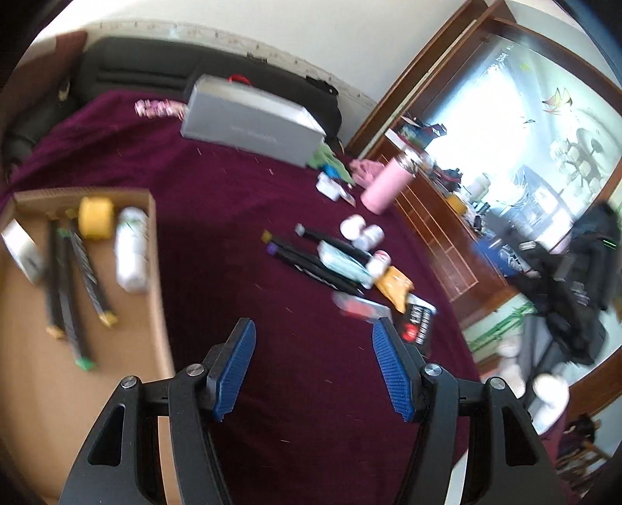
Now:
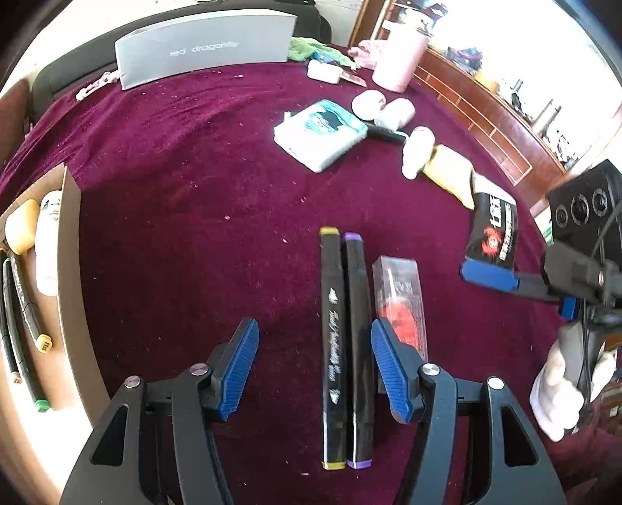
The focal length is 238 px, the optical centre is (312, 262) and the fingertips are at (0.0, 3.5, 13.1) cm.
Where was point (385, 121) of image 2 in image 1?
[360, 243]
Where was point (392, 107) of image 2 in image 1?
[367, 232]
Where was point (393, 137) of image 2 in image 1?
[363, 256]
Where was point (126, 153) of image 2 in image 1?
[190, 207]
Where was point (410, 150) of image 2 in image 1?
[371, 269]
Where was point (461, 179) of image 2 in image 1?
[399, 292]
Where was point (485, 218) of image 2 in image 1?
[407, 318]
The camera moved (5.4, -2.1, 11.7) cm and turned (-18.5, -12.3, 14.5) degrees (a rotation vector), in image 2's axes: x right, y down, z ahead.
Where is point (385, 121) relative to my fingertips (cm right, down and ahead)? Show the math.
Same point in image 1: (360, 243)
Lens distortion: too large to triangulate
Depth by eye ≈ 23.5 cm
Right of the camera ≈ 8.6 cm
Down from the camera ≈ -16.6 cm
From the fingertips = (right, down, depth) - fingertips = (8.6, -16.6, 23.5) - (0.0, 3.5, 13.1) = (8.6, -20.1, 10.4) cm
Between the fingers? no
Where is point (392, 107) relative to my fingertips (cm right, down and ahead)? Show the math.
Same point in image 1: (367, 232)
Lens distortion: too large to triangulate
Depth by eye ≈ 23.7 cm
Right of the camera ≈ 9.9 cm
Down from the camera ≈ -19.2 cm
From the fingertips = (right, down, depth) - fingertips = (9.9, -19.2, 23.7) - (0.0, 3.5, 13.1) = (9.9, -22.7, 10.6) cm
Between the fingers? no
